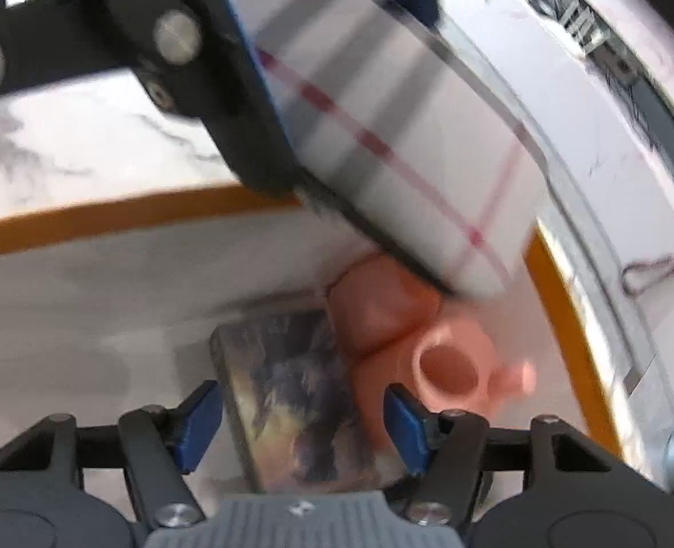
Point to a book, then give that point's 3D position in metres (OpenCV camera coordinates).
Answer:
[294, 391], at (-0.019, 0.053, 0.187)

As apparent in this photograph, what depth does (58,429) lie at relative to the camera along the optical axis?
72 millimetres

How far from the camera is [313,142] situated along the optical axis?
3.43 inches

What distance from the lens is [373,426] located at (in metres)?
0.193

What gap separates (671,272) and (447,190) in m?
1.548

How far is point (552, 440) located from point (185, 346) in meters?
0.164

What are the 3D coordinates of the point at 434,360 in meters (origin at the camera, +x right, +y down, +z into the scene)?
(0.043, 0.037, 0.179)

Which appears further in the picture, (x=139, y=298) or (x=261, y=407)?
(x=261, y=407)

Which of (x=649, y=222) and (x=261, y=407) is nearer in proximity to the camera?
(x=261, y=407)

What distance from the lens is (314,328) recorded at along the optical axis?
20.5 cm

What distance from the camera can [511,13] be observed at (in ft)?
4.544

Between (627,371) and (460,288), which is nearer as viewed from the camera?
(460,288)

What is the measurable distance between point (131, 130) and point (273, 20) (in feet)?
0.627

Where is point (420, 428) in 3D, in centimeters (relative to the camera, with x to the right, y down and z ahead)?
(2.0, 3.7, 9.6)

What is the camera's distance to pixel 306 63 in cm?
8.4

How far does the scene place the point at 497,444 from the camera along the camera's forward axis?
85mm

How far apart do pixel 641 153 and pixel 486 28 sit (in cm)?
80.9

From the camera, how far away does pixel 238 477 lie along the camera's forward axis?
177 mm
